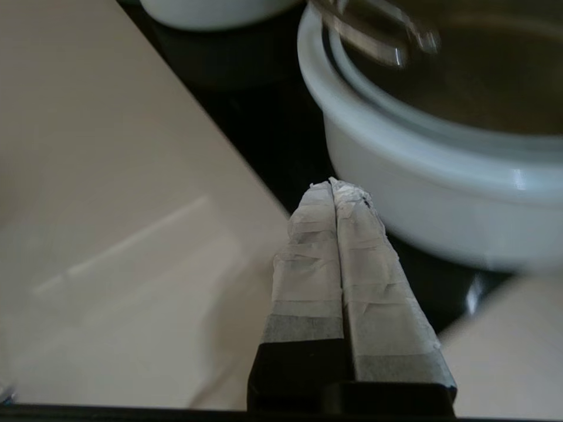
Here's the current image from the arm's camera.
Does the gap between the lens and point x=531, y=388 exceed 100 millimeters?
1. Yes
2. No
1
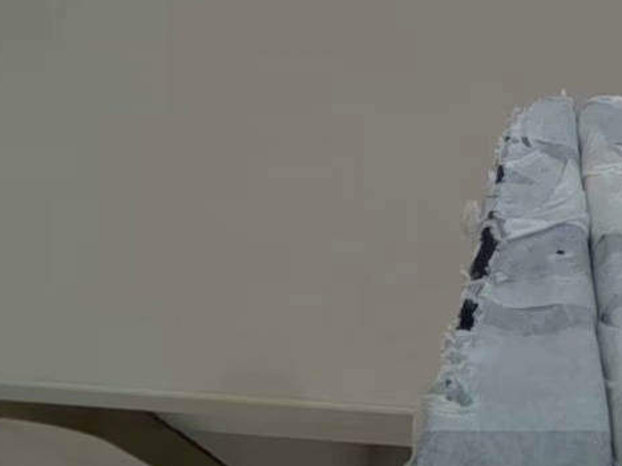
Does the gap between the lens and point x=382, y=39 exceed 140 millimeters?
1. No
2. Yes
2
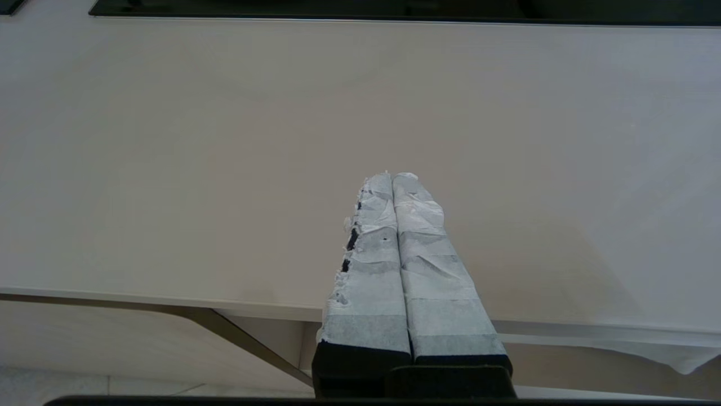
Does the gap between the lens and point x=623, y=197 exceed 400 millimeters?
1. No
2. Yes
1
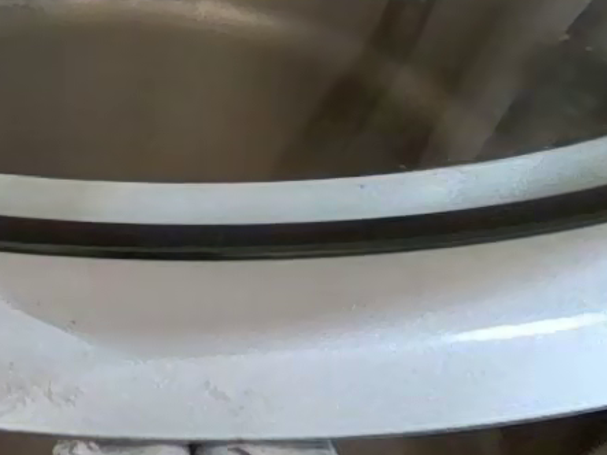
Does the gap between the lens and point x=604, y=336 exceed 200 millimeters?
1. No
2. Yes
1
